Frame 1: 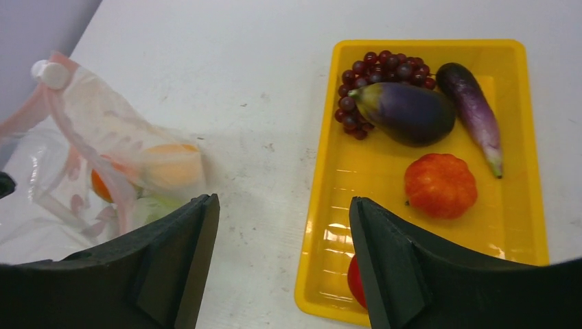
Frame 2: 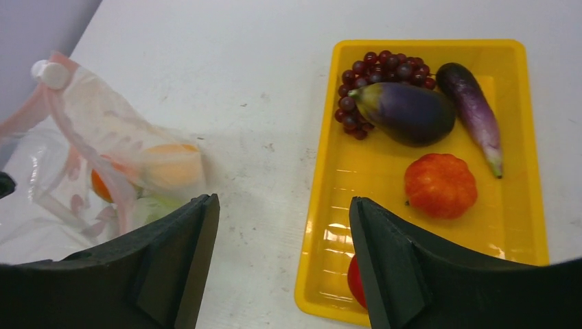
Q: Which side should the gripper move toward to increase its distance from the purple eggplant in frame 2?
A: Left
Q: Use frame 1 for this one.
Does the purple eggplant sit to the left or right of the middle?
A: Right
